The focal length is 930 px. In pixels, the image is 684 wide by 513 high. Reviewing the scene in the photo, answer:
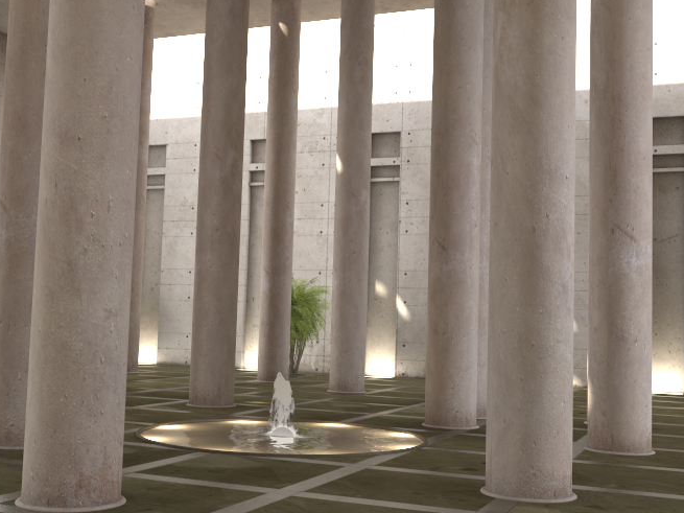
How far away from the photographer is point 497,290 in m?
8.74

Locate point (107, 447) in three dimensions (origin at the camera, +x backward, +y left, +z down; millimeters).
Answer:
(-7476, 1901, 1546)

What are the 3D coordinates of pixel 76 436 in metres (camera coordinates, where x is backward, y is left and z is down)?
(-7.33, 2.11, 1.43)

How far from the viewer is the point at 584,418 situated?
16.5 m

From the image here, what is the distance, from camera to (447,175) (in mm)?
14438

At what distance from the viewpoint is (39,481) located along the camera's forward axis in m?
7.32

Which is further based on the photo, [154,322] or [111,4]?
[154,322]

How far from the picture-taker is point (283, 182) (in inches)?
931

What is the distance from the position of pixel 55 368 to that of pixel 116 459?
0.91 meters

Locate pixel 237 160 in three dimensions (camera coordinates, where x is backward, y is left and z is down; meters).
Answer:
(-16.68, 1.89, -1.74)

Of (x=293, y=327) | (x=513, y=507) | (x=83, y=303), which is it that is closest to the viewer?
(x=83, y=303)

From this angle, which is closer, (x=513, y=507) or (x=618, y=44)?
(x=513, y=507)

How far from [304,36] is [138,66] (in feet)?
73.7

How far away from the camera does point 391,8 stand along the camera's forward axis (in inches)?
1037

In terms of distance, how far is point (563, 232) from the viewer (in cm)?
864

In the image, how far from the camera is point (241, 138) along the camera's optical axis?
16.8 metres

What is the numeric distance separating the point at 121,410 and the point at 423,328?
20.0 meters

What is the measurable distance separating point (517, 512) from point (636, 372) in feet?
15.4

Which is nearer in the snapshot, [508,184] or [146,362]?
[508,184]

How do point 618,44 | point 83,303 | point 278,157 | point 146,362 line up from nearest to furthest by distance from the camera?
point 83,303 → point 618,44 → point 278,157 → point 146,362

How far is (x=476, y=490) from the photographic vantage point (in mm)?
8863

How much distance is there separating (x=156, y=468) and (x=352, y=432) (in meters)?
4.34

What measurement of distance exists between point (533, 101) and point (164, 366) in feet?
74.0
